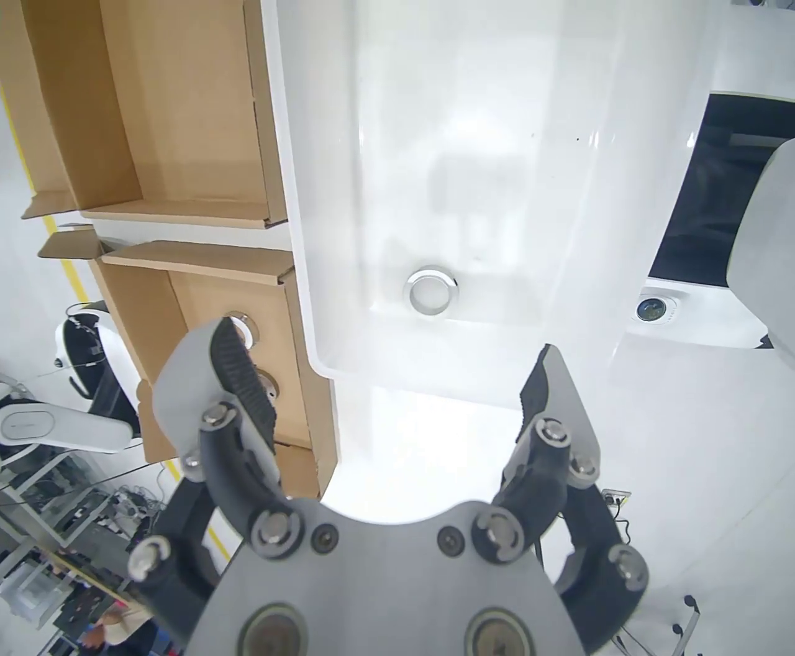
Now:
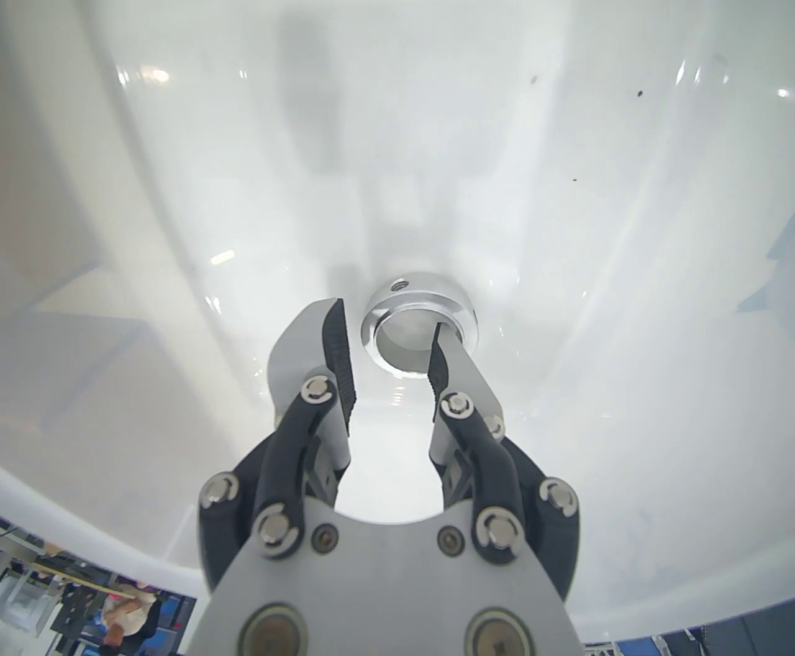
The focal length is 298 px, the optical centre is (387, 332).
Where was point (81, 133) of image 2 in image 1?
[327, 147]
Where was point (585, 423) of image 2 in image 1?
[581, 341]
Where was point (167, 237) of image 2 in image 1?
[351, 201]
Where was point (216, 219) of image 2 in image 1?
[380, 192]
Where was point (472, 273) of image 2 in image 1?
[506, 224]
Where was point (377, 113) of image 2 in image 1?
[466, 146]
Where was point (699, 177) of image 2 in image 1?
[616, 172]
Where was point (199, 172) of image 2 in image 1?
[379, 169]
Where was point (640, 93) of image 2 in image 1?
[579, 137]
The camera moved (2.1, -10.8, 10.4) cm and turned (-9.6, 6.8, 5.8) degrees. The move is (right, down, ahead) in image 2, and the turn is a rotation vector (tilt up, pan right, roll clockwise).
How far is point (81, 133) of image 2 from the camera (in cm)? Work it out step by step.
In image 1: (327, 147)
Lens distortion: too large to triangulate
Estimated depth ~ 9.9 cm
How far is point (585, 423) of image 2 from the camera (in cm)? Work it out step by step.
In image 1: (581, 341)
Lens distortion: small
With the camera's turn undone = (581, 341) rotated by (9.6, -6.8, -5.8) degrees = (534, 275)
Parallax in y = 275 - 423 = -148 px
Pixels from centre = 275 - 332 = -57 px
Depth = (focal length * move down - pixels from centre * move ahead) / parallax = (298 * (-10.8) - (-57) * 10.4) / (-148) = (-3218.4 - (-592.8)) / (-148) = -2625.6 / (-148) = 17.7 cm
